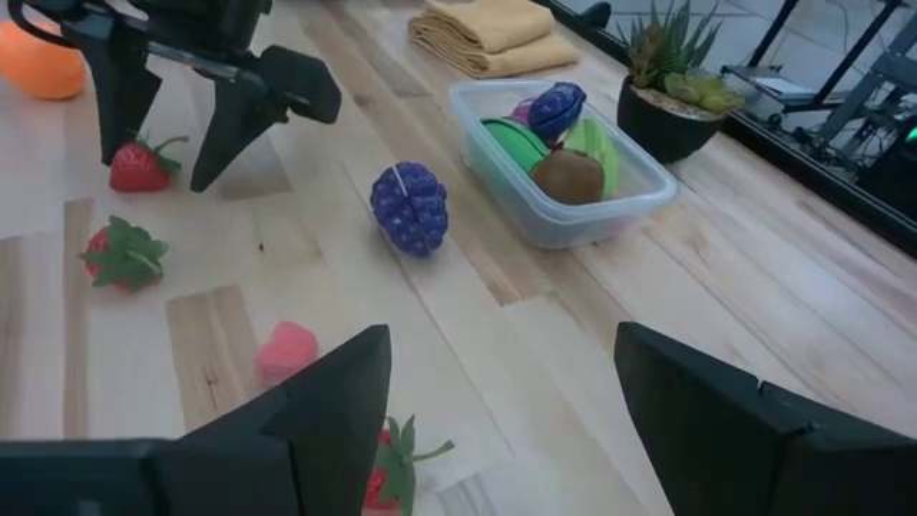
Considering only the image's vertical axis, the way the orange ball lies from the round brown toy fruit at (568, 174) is up.
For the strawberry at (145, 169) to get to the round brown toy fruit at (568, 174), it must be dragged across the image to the right.
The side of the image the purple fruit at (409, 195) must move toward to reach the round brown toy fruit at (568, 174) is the right.
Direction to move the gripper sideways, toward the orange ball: left.
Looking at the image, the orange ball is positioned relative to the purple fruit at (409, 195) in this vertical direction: up.
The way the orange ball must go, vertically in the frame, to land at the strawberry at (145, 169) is down.
